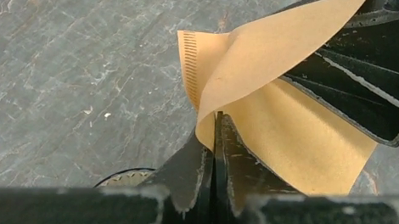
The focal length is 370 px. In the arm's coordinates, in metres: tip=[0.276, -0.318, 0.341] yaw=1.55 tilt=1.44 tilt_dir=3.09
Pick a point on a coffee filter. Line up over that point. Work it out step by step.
Coffee filter: at (280, 67)
Spot straight below the gripper: (216, 123)
Error right in the picture ≈ 0.014 m
Error up in the picture ≈ 0.004 m
Picture right, in the arm's axes = (cos(yaw), sin(yaw)) = (cos(1.55), sin(1.55)) = (0.021, 1.000)
Picture up, in the arm's axes = (-sin(yaw), cos(yaw)) = (-1.000, 0.021)
Move = error right × picture right + error up × picture up = 0.014 × (0.021, 1.000) + 0.004 × (-1.000, 0.021) = (-0.004, 0.014) m
New position = tip + move = (0.276, -0.318) + (-0.004, 0.014) = (0.272, -0.304) m
Distance to move = √((-0.004)² + 0.014²) = 0.015 m
Lined up to begin with (within 0.02 m)? 0.015 < 0.02, so yes
